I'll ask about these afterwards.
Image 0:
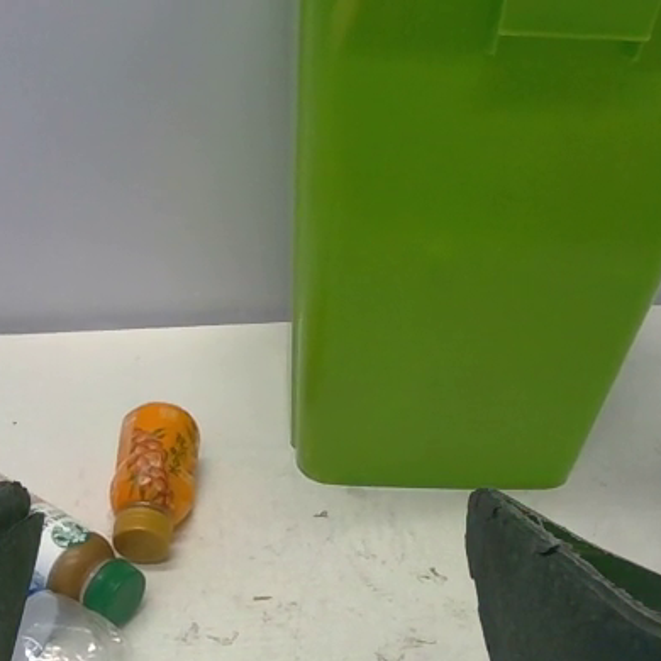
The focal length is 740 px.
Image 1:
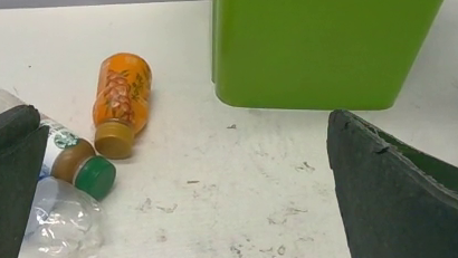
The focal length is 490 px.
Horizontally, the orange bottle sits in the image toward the left.
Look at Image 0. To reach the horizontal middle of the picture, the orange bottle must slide right.
